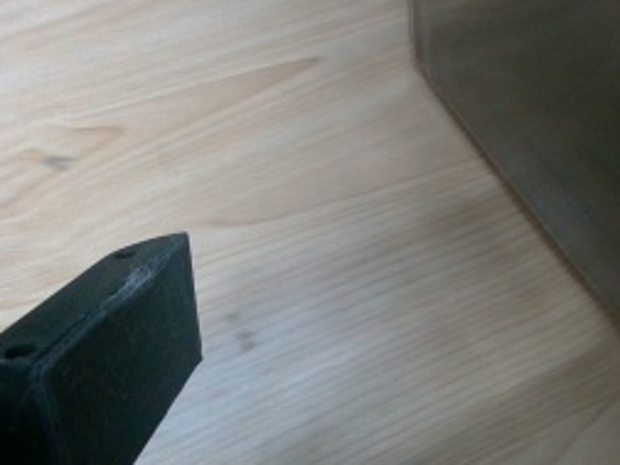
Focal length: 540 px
[request] does the camera sit more than 390 millimeters from the spot at (124,202)
(Y/N)
[reply] N
[request] How far does the spot at (249,316) sit from the spot at (463,451)?
[reply] 65 millimeters
[request] Which object lies further away from the lens, the spot at (173,62) or the spot at (3,262)?
[reply] The spot at (173,62)
[request] How far back from the lens is the spot at (148,180)?
[reply] 176 millimeters
[request] How far is the spot at (3,262) away from the spot at (124,202)?
[reply] 36 millimeters
